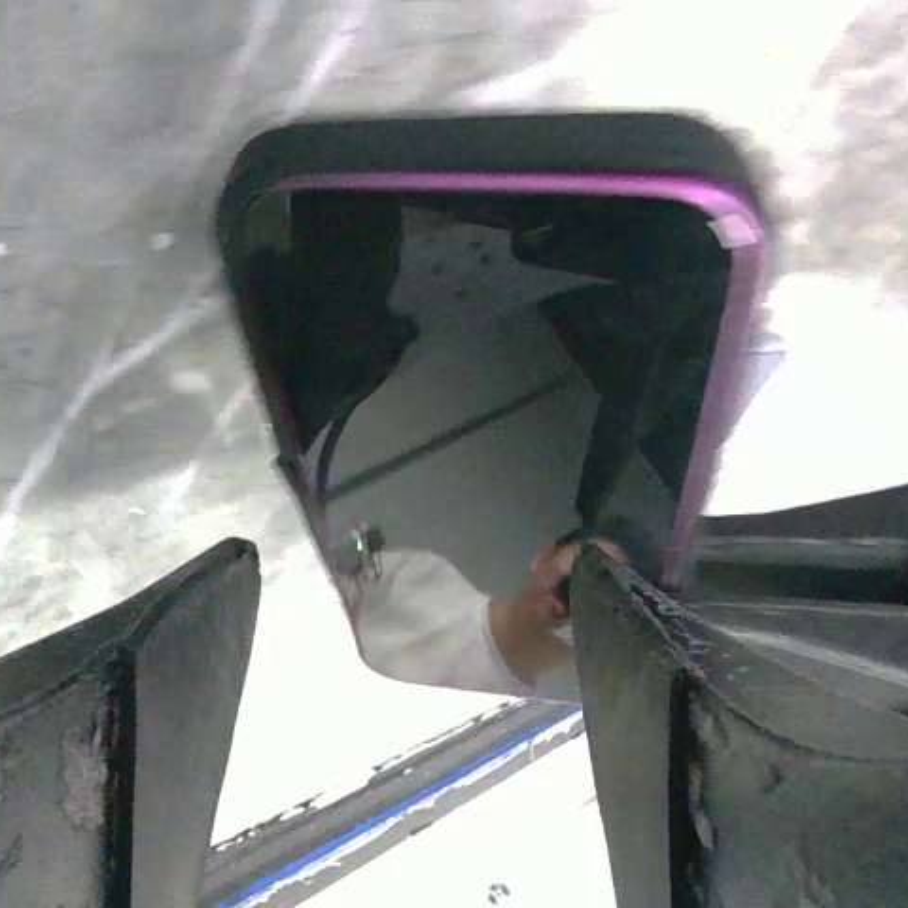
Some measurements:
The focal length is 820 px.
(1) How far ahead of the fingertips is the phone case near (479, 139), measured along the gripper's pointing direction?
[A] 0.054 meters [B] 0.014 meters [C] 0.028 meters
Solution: B
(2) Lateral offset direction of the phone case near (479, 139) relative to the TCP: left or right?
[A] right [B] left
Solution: A
